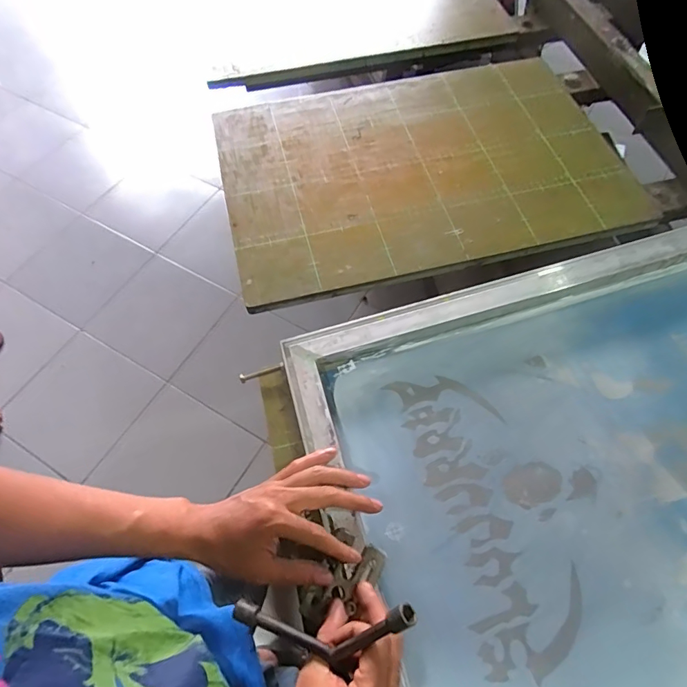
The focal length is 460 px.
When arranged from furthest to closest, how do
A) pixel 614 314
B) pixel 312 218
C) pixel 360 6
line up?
1. pixel 360 6
2. pixel 312 218
3. pixel 614 314

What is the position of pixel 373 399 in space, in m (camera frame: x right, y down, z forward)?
(0.034, 0.063, 0.520)

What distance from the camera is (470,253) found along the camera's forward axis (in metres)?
0.625

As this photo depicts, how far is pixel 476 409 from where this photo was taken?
505mm

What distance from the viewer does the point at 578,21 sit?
80.9 cm

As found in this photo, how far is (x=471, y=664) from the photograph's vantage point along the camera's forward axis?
403 mm

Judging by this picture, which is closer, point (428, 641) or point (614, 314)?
point (428, 641)

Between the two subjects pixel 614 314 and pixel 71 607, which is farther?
pixel 614 314

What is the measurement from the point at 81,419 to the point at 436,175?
1.384 meters

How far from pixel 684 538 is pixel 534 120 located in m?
0.628

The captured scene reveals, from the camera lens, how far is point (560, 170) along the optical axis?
0.685 m

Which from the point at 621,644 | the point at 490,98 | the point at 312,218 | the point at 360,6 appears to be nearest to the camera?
the point at 621,644

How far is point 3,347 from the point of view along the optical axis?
1.635 metres

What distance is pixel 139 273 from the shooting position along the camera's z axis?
1747 mm

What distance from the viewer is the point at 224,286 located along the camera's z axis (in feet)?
5.530

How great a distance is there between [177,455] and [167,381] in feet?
0.805

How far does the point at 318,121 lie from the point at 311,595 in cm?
68.2

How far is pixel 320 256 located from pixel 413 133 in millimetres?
284

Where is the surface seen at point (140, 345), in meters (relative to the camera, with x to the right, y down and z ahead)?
(-0.718, 0.006, 1.630)

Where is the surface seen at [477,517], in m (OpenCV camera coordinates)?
(0.132, 0.172, 0.455)

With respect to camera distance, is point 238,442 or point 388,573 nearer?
point 388,573

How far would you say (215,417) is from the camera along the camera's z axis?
152.0 centimetres

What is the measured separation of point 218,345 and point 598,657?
4.510 ft
